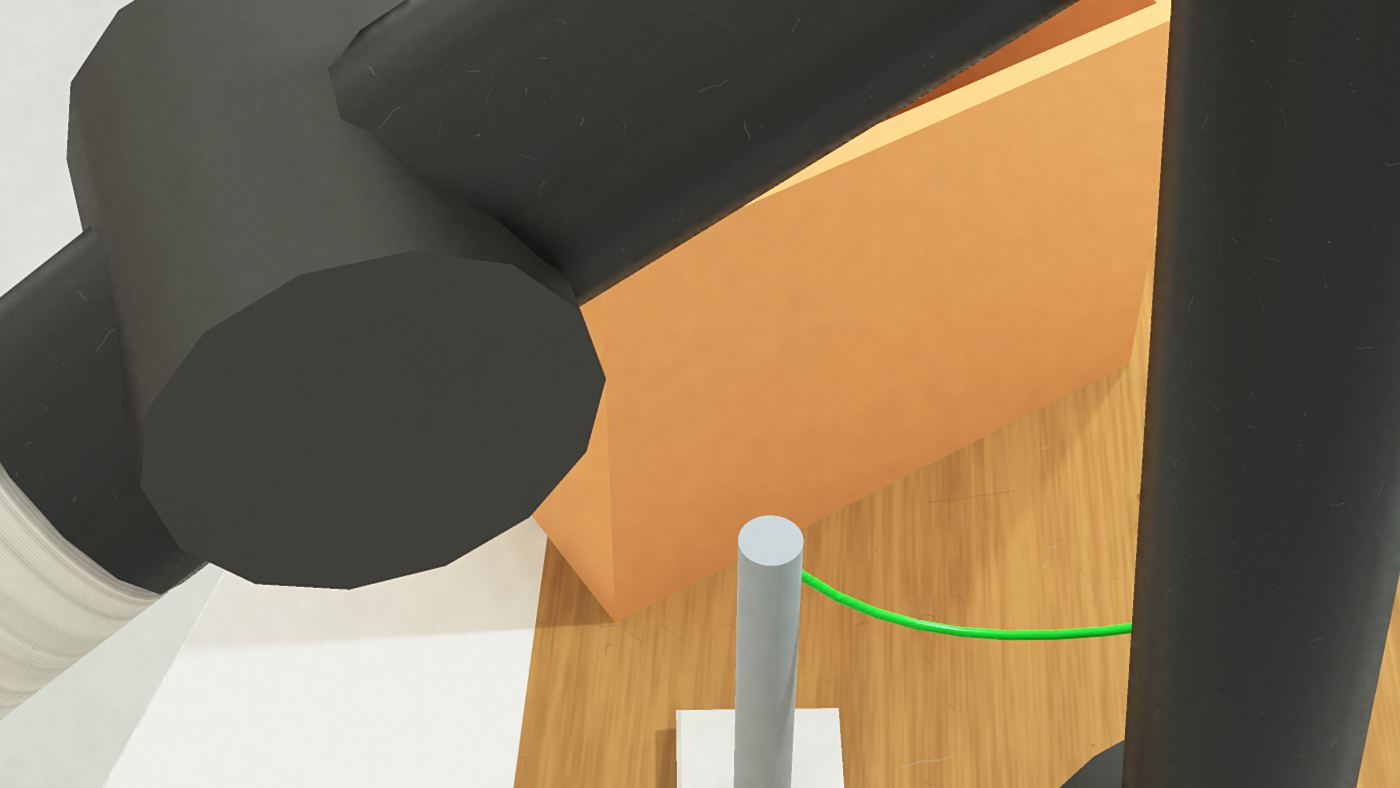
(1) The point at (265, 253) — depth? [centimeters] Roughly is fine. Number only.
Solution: 44
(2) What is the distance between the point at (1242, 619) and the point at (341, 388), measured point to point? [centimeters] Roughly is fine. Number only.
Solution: 28
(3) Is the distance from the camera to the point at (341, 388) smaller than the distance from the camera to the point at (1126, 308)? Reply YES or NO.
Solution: YES
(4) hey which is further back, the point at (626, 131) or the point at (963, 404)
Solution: point at (963, 404)
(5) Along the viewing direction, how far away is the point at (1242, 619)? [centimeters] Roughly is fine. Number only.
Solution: 63
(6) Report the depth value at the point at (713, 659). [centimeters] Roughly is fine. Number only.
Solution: 105
